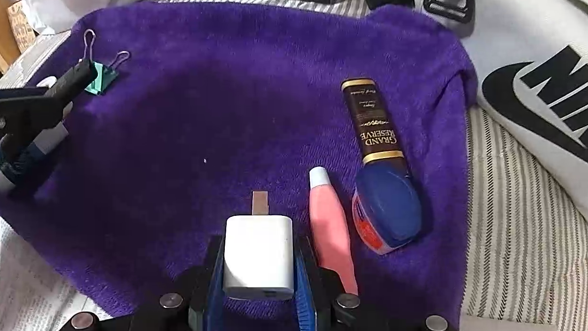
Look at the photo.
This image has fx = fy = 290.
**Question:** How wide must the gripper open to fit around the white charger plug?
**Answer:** about 2.5 cm

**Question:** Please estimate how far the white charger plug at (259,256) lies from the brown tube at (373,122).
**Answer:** about 10.1 cm

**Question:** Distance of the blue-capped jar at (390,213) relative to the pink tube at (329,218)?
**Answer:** about 3.1 cm

